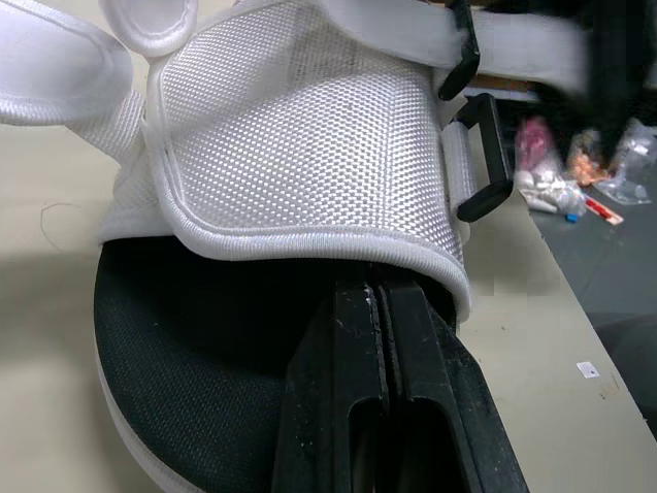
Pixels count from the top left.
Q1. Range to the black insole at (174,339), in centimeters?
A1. 9.7

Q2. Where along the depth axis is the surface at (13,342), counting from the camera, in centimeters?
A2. 11.7

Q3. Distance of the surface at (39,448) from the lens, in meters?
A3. 0.098

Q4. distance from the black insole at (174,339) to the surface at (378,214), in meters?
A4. 0.057

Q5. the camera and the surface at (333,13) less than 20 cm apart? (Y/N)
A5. Y

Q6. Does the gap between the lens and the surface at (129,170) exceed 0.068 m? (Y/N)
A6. Y

